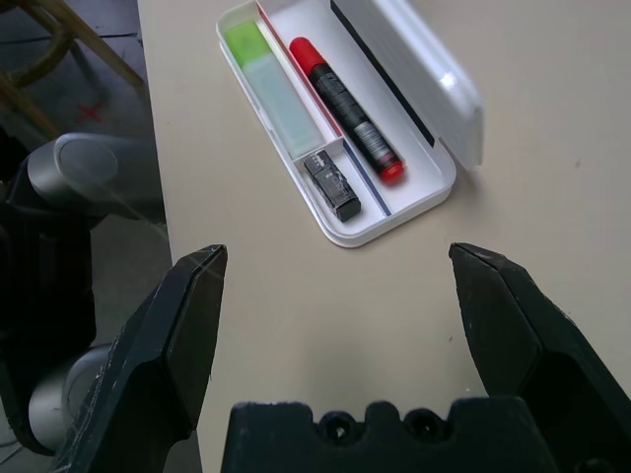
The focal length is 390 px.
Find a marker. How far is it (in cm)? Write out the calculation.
Location: (329, 88)
Opposite edges: (336, 118), (357, 102)
Apparent size = √((357 - 336)² + (118 - 102)²) = 26 px
Actual size ≈ 1.6 cm
Distance from the camera = focal length × actual size / apparent size = 390 × 1.6 / 26 = 24.0 cm
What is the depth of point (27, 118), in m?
1.162
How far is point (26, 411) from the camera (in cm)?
32.6
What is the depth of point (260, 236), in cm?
23.7
